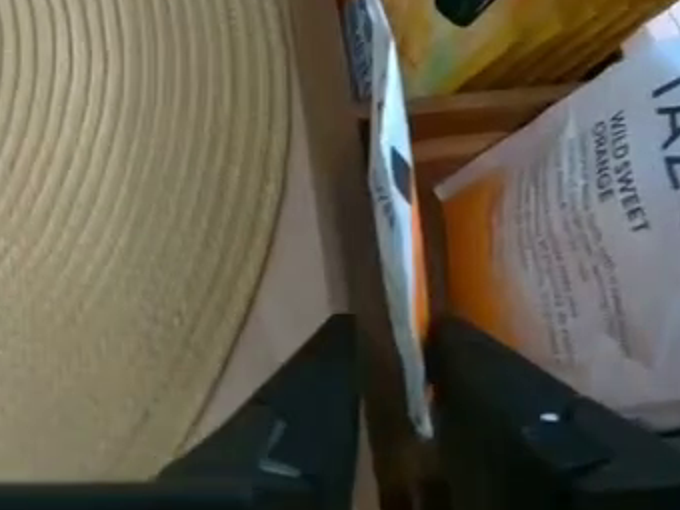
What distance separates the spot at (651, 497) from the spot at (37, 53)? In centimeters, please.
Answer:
approx. 19.9 centimeters
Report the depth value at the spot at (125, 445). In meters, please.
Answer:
approx. 0.155 meters
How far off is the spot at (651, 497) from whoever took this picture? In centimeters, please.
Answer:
approx. 4.8 centimeters
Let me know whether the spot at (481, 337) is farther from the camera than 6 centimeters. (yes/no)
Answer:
yes
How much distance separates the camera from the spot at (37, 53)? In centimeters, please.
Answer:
approx. 19.2 centimeters
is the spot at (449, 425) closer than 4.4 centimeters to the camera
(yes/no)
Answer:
no
